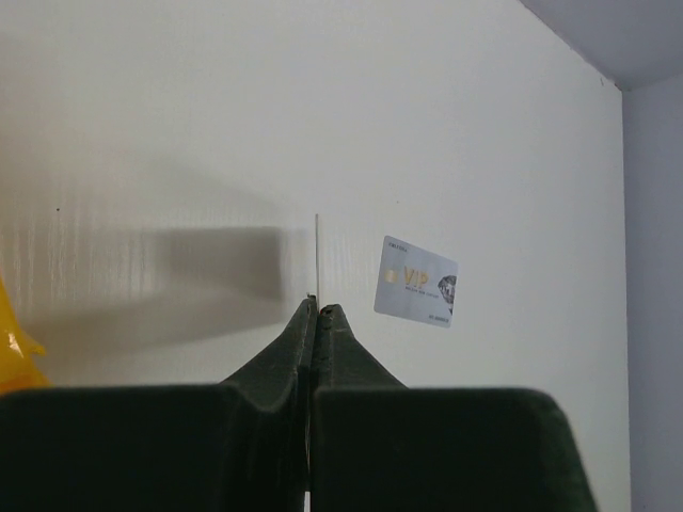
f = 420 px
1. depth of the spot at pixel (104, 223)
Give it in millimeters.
around 178 mm
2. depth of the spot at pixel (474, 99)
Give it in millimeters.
around 361 mm
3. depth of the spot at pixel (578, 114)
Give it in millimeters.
around 506 mm
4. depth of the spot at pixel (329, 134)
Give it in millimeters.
around 257 mm
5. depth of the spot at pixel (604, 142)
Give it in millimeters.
around 559 mm
